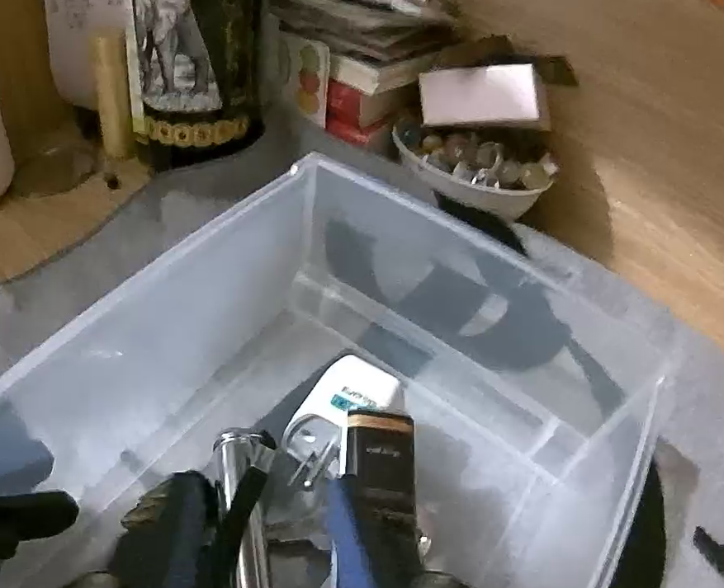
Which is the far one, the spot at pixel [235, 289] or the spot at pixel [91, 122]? the spot at pixel [91, 122]
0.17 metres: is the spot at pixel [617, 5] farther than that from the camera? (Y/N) Y
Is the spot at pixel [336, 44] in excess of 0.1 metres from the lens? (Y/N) Y
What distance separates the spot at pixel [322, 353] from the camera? ~0.229 metres
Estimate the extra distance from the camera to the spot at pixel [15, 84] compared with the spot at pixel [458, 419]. ~0.099 metres
